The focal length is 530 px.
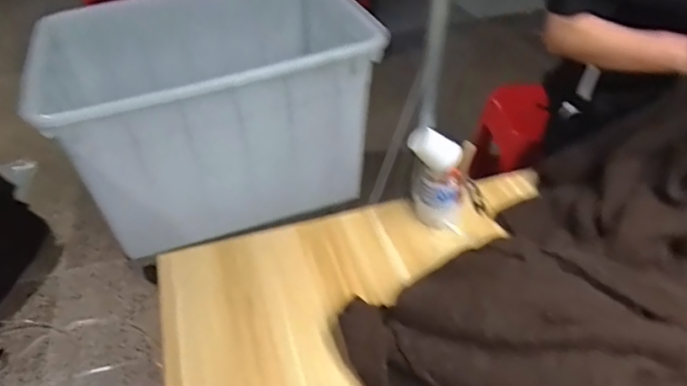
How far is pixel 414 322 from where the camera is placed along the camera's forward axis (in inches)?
28.72

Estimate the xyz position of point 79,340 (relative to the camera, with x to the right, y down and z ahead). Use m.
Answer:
(-0.859, 0.480, 1.632)

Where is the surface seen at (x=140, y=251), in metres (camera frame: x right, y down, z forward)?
(-0.647, 0.185, 1.623)

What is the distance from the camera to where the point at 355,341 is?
753mm

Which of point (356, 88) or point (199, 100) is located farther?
point (356, 88)

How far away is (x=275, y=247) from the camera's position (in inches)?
36.52

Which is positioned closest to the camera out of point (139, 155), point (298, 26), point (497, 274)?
point (497, 274)

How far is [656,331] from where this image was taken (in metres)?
0.681

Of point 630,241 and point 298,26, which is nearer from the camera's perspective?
point 630,241

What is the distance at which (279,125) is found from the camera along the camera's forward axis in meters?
1.483

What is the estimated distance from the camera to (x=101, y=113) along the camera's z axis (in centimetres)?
121.6

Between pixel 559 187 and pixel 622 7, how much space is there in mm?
301

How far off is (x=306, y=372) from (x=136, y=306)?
1165mm

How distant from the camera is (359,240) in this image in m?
0.927

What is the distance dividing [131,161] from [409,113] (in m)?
0.782

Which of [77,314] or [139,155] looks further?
[77,314]

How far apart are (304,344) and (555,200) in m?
0.512

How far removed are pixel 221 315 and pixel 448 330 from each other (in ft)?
1.181

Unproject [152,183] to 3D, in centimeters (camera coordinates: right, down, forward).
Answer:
(-54.5, -2.9, 146.7)

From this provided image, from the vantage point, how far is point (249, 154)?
1.518 meters

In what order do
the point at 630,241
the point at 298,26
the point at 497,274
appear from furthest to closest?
the point at 298,26
the point at 630,241
the point at 497,274

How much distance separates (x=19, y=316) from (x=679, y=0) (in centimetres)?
191.8

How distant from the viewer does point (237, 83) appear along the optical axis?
4.390 ft
